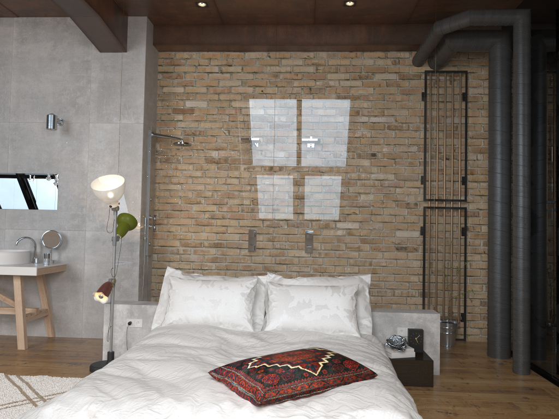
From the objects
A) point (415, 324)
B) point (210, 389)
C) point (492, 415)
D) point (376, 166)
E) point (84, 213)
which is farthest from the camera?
point (84, 213)

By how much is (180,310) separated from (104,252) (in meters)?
1.74

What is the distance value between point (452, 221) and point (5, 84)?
4965mm

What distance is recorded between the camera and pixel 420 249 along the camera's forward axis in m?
4.21

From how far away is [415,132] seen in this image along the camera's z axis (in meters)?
4.25

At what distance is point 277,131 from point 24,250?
9.58ft

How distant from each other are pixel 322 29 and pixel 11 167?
350cm

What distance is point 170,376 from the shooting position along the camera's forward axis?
8.33 ft

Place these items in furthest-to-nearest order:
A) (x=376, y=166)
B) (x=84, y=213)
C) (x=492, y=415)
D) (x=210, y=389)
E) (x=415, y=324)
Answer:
1. (x=84, y=213)
2. (x=376, y=166)
3. (x=415, y=324)
4. (x=492, y=415)
5. (x=210, y=389)

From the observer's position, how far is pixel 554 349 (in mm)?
3880

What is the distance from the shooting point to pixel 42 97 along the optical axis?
16.8 ft

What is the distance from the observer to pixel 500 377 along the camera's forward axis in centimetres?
393

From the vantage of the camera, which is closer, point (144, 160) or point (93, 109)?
point (144, 160)

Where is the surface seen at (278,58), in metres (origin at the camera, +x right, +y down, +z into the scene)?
(-0.01, -1.35, 4.34)

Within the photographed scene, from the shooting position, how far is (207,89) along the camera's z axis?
4.37 metres

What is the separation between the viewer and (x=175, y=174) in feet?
14.3

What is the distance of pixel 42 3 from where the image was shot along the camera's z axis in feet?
15.8

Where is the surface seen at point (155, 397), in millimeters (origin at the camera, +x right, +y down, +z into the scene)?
(-563, 856, 2204)

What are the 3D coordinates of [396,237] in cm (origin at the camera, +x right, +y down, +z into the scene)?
(102, 24, 422)

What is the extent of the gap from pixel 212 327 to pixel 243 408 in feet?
4.78

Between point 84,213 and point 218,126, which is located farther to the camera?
point 84,213

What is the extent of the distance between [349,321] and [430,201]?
1.36m

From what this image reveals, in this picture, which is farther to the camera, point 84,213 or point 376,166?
point 84,213
